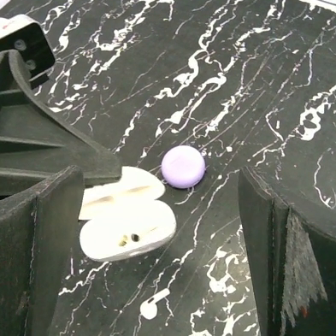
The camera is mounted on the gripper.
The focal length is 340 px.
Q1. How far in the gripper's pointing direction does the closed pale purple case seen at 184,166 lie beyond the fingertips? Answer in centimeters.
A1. 12.7

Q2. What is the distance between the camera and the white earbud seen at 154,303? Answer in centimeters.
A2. 32.9

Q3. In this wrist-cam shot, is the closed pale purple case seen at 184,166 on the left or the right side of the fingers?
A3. right

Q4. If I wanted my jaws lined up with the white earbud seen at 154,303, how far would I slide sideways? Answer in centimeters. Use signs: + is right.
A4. -1.6

